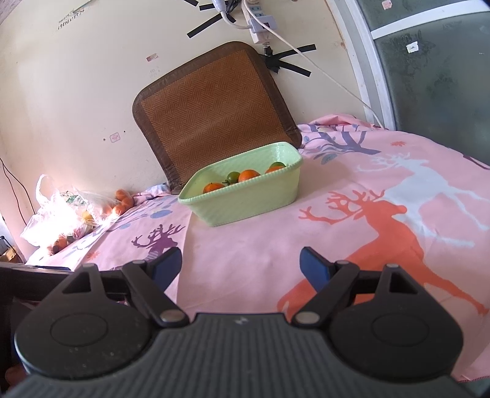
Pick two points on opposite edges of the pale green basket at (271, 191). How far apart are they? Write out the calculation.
Physical size ≈ 14.2 cm
Edge pixels: (186, 205), (299, 167)
Size in the image = √((299 − 186)² + (205 − 167)²) = 119 px
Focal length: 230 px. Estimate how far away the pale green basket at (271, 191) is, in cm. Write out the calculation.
Depth = focal length × physical size / size in the image = 230 × 14.2 / 119 = 27.4 cm
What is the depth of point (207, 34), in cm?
49.9
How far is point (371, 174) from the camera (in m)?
0.270
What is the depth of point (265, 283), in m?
0.183
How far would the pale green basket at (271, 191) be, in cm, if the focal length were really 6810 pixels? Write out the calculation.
Depth = focal length × physical size / size in the image = 6810 × 14.2 / 119 = 812.6 cm
